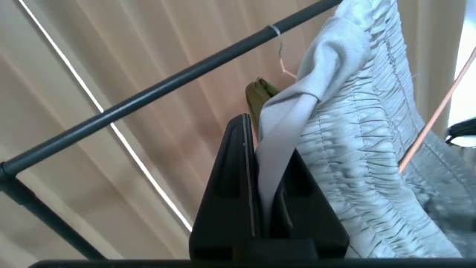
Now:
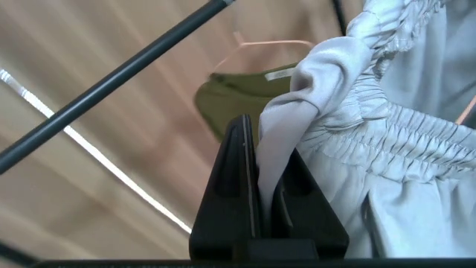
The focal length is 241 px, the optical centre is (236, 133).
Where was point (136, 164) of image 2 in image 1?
[157, 158]
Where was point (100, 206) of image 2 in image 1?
[117, 192]
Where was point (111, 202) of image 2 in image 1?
[128, 189]
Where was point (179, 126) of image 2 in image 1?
[203, 129]
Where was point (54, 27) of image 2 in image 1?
[114, 25]
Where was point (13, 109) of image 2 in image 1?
[64, 91]
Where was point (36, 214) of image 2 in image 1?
[61, 189]
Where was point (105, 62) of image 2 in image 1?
[151, 61]
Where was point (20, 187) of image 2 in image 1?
[53, 162]
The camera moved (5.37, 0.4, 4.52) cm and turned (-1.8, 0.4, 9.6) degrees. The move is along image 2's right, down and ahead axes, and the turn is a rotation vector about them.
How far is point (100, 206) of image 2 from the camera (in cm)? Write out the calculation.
Same point in image 1: (117, 192)
Lens distortion: small
With the camera's turn undone = (117, 192) rotated by (1.8, -0.4, -9.6) degrees = (127, 203)
Disparity in x = 127 − 100 = 27 px
Pixels from centre = 127 − 236 = -109 px
Depth = (focal length × move right − pixels from centre × move ahead) ÷ disparity = (241 × 5.37 − (-109) × 4.52) ÷ 27 = (1294.17 − (-492.68)) ÷ 27 = 1786.85 ÷ 27 = 66.2 cm
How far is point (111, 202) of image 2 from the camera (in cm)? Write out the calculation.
Same point in image 1: (128, 189)
Lens distortion: small
With the camera's turn undone = (128, 189) rotated by (1.8, -0.4, -9.6) degrees = (137, 198)
Disparity in x = 137 − 111 = 26 px
Pixels from centre = 137 − 236 = -99 px
Depth = (focal length × move right − pixels from centre × move ahead) ÷ disparity = (241 × 5.37 − (-99) × 4.52) ÷ 26 = (1294.17 − (-447.48)) ÷ 26 = 1741.65 ÷ 26 = 67.0 cm
